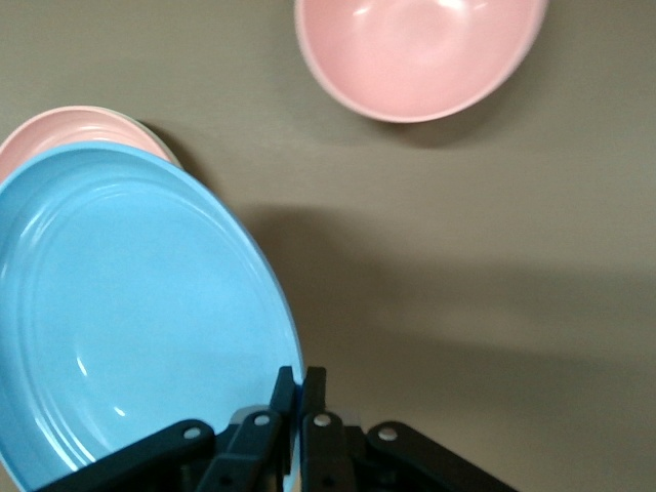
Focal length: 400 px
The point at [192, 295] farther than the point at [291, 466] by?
Approximately 3.5 cm
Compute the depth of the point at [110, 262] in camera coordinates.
Approximately 18.3 cm
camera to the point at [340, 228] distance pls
Approximately 29.7 cm
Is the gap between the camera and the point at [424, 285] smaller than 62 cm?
Yes
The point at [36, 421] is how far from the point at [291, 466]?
Approximately 14.3 cm
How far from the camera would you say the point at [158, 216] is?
Approximately 17.0 cm
